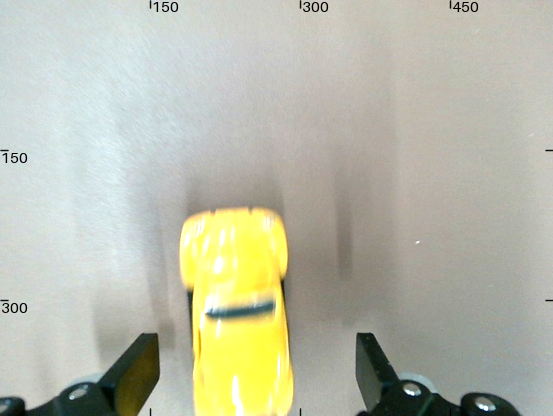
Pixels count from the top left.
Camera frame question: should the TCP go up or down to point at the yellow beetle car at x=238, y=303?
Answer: up
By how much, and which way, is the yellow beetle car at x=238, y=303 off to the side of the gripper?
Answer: 5 millimetres left
